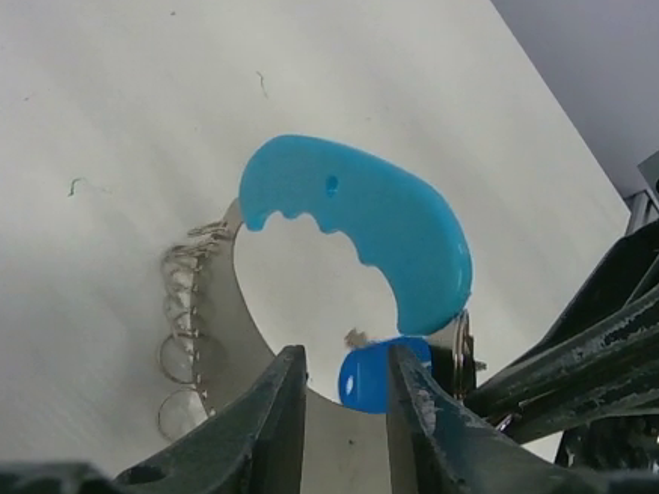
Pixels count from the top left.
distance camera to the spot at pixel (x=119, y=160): 26 centimetres
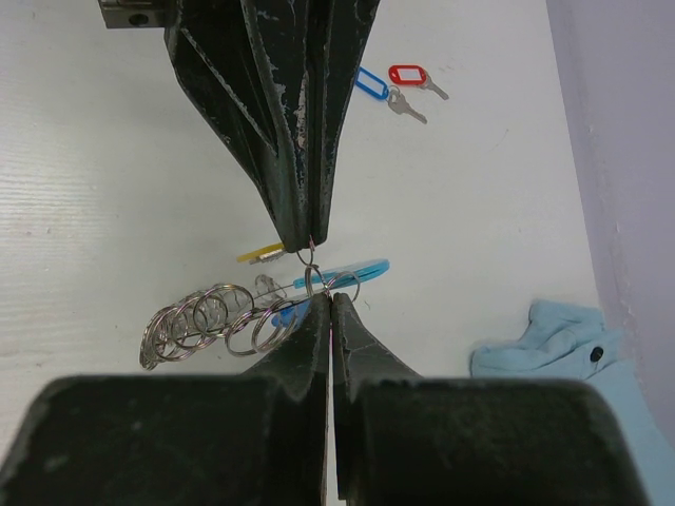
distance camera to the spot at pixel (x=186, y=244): 30 centimetres
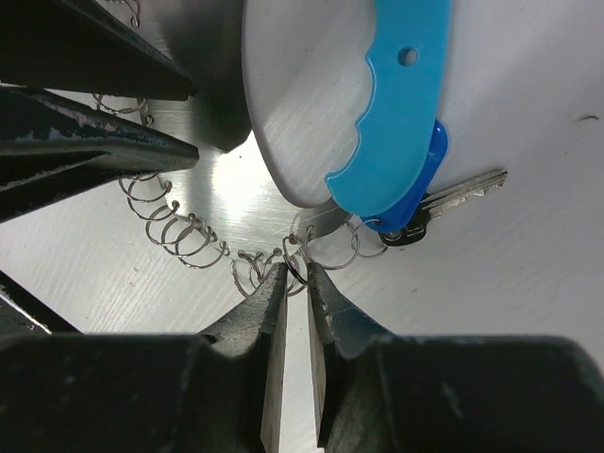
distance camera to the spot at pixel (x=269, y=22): 14 centimetres
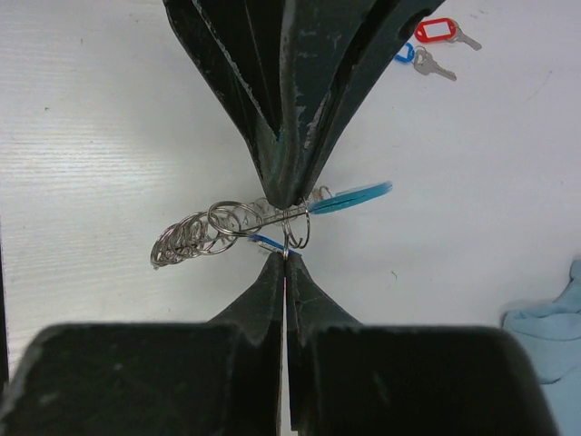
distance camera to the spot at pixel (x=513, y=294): 37 centimetres
